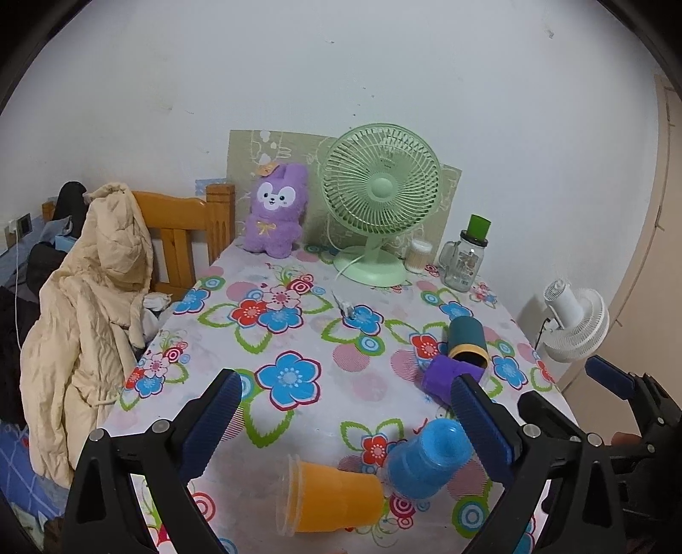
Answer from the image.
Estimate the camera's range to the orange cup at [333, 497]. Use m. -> Roughly 0.155 m.
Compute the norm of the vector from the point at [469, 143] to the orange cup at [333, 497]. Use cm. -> Roughly 74.5 cm.
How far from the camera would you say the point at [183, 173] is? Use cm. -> Roughly 55.6 cm.
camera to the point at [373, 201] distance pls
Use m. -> Roughly 0.424 m.
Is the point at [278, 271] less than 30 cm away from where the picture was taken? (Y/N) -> N.
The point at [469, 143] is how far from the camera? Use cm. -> Roughly 53.5 cm.
